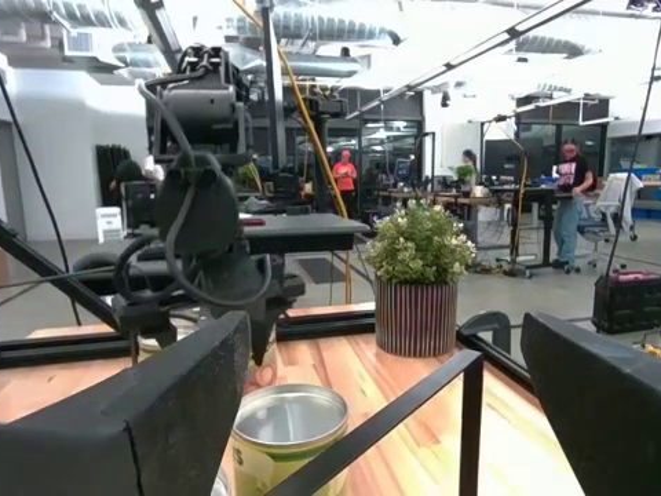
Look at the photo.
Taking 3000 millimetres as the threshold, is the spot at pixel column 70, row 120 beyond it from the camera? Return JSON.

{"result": true}

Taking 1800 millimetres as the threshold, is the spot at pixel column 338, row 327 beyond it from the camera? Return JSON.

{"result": false}

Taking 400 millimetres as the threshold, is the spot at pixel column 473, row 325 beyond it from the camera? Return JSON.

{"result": true}

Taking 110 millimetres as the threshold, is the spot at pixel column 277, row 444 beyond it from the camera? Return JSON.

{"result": true}

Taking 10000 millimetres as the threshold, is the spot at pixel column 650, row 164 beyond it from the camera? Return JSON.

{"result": false}

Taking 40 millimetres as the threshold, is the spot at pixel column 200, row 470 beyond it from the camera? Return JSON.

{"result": true}

